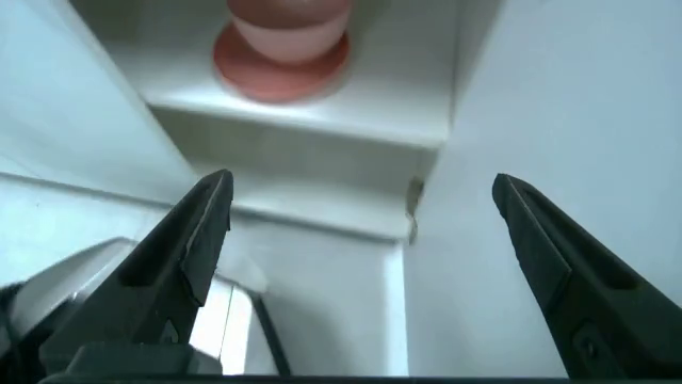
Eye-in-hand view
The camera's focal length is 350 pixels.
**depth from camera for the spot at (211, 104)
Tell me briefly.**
Close to 0.429 metres.

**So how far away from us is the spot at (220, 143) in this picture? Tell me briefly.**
Close to 0.742 metres.

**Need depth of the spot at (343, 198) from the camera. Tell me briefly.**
It's 0.679 metres away.

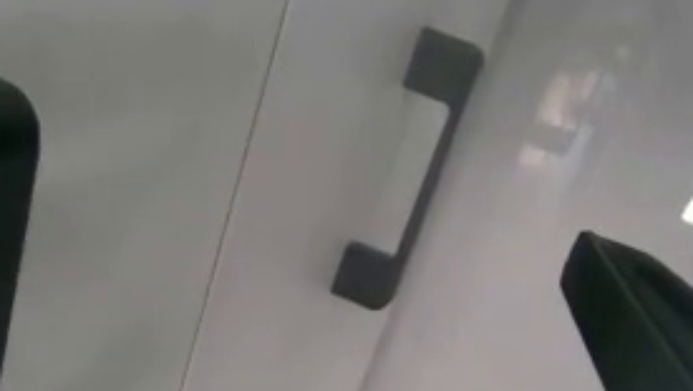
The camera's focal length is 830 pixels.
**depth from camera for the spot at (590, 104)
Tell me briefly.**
Close to 0.512 metres.

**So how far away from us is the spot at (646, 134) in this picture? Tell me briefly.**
Close to 0.503 metres.

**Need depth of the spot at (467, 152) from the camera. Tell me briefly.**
It's 0.541 metres away.

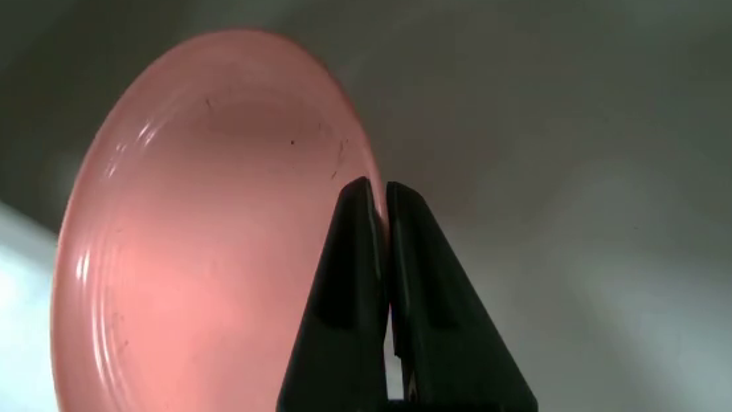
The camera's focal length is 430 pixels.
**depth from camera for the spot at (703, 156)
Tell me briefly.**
Close to 0.229 metres.

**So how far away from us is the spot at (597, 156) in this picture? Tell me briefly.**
Close to 0.237 metres.

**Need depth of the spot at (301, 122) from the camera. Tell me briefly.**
It's 0.149 metres away.

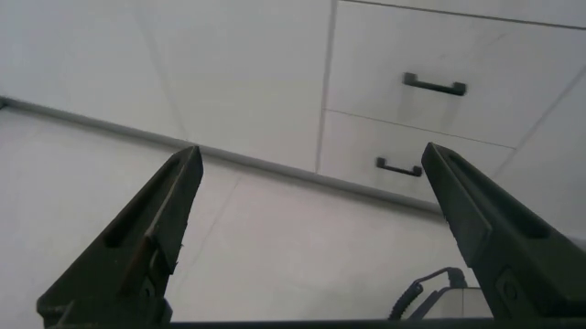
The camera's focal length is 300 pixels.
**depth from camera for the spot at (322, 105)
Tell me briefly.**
Close to 0.649 metres.

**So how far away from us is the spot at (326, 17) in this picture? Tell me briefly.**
Close to 0.514 metres.

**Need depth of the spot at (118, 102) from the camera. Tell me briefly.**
It's 0.870 metres away.

